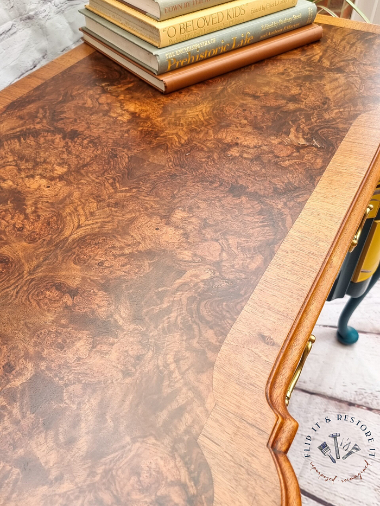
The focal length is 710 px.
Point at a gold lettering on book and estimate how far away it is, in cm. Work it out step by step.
Position in the image: (205, 53)
Edge pixels: (167, 63), (253, 38)
Size in pixels = √((253 − 167)² + (63 − 38)²) = 90 px
Real size ≈ 12.3 cm
Distance = focal length × real size / size in pixels = 710 × 12.3 / 90 = 97.0 cm
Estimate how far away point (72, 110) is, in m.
0.95
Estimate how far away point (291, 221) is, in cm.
79.8
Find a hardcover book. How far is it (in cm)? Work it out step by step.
Position in the image: (213, 63)
Edge pixels: (88, 43), (319, 38)
Size in pixels = √((319 − 88)² + (43 − 38)²) = 231 px
Real size ≈ 32.8 cm
Distance = focal length × real size / size in pixels = 710 × 32.8 / 231 = 100.8 cm
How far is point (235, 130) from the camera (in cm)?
91.1
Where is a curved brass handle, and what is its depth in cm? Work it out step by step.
Position in the image: (299, 368)
Edge pixels: (285, 403), (313, 335)
Size in pixels = √((313 − 285)² + (403 − 335)²) = 74 px
Real size ≈ 7.9 cm
Distance = focal length × real size / size in pixels = 710 × 7.9 / 74 = 75.8 cm
